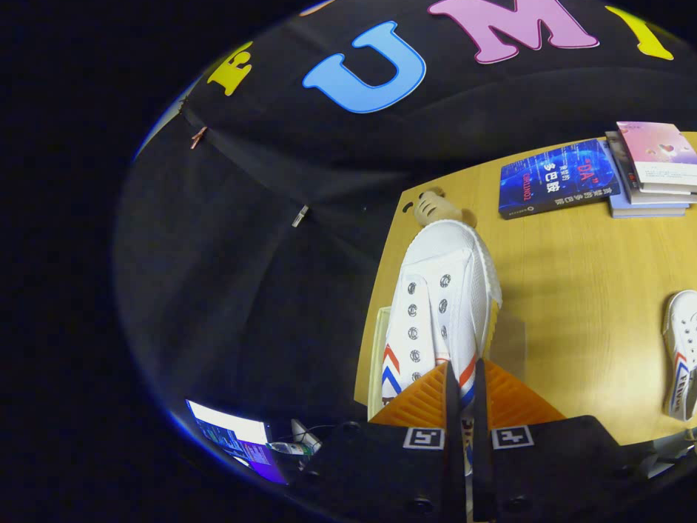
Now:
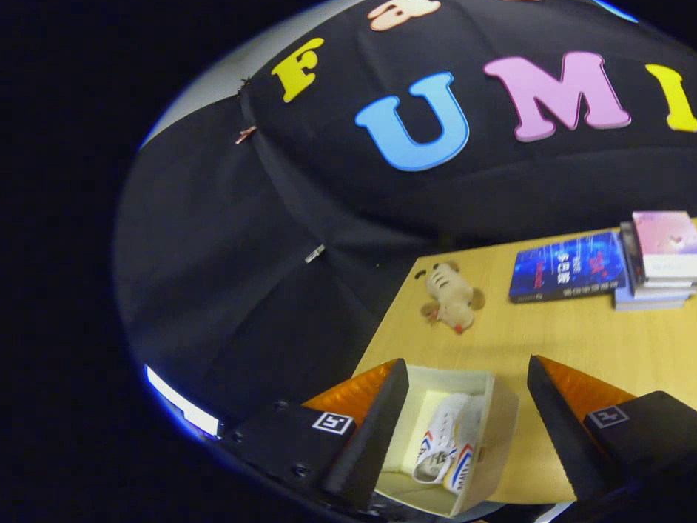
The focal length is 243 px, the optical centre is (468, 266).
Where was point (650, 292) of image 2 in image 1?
[648, 199]
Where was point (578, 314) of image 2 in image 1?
[574, 223]
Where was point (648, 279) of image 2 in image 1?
[643, 185]
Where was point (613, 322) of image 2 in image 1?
[612, 230]
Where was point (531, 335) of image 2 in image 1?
[529, 249]
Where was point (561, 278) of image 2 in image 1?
[550, 187]
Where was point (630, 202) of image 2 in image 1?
[611, 118]
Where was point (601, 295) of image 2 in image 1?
[595, 202]
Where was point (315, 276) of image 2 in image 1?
[306, 237]
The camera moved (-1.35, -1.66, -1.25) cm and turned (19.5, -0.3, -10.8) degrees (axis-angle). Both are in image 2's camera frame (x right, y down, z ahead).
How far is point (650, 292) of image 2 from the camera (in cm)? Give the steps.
Match in image 1: (648, 199)
Lens distortion: too large to triangulate
Estimated depth ≈ 37.8 cm
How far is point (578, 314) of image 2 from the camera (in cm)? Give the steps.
Match in image 1: (574, 223)
Lens distortion: too large to triangulate
Estimated depth ≈ 47.4 cm
